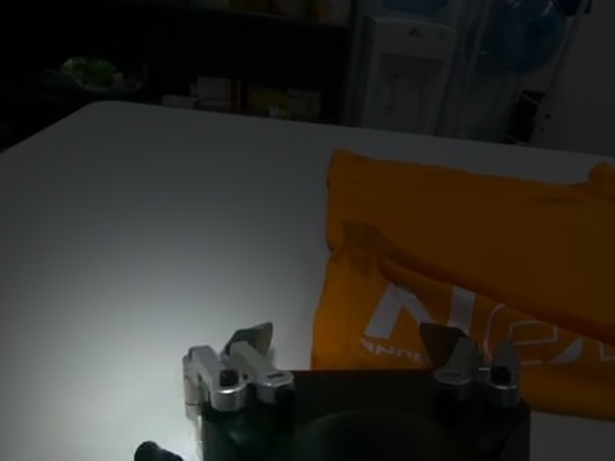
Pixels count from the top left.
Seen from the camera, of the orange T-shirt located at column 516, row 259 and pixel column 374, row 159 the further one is pixel column 374, row 159.
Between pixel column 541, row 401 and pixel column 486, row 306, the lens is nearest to pixel column 541, row 401.
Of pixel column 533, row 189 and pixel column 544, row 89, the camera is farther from pixel column 544, row 89.
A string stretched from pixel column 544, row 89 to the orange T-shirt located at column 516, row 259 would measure 74.8in.
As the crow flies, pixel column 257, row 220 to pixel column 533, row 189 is 12.2in.
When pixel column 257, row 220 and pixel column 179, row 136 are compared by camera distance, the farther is pixel column 179, row 136.
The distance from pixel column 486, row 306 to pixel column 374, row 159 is 10.0in.
